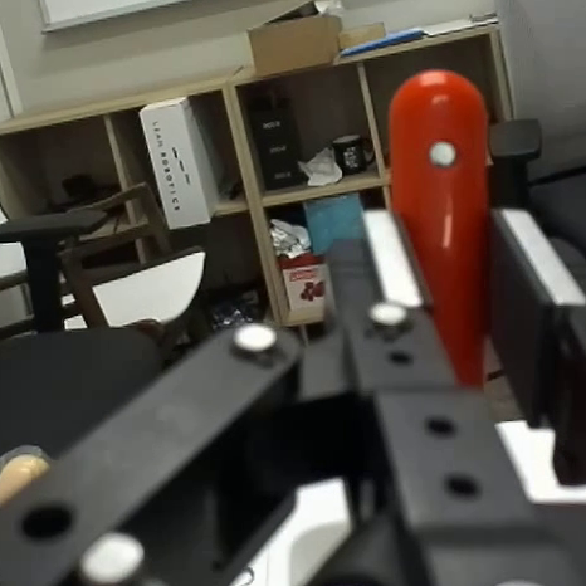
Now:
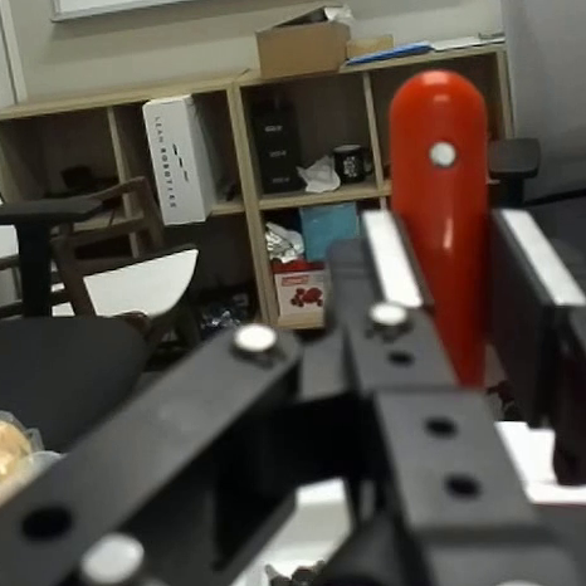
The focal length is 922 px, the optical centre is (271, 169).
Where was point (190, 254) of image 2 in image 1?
[197, 257]
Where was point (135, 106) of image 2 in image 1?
[131, 112]
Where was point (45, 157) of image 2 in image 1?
[46, 169]
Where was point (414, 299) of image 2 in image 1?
on the gripper
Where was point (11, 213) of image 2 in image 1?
[17, 230]
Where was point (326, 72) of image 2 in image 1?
[320, 65]
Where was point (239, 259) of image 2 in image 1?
[246, 257]
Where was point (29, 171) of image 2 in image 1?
[30, 184]
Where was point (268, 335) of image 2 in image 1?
on the gripper
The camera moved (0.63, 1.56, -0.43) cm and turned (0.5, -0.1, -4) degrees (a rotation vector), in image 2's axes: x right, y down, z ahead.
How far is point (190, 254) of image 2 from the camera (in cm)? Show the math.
In image 1: (197, 257)
Lens distortion: small
Corrected for the turn = (197, 257) rotated by (-0.5, 0.1, 4) degrees = (192, 260)
Disparity in y = 260 − 254 = 6 px, too small to triangulate
Depth ≈ 239.6 cm
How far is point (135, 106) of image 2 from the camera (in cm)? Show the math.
In image 1: (131, 112)
Lens distortion: small
Corrected for the turn = (131, 112) rotated by (-0.5, 0.1, 4) degrees = (137, 111)
Disparity in y = 111 − 106 = 5 px, too small to triangulate
Depth ≈ 290.1 cm
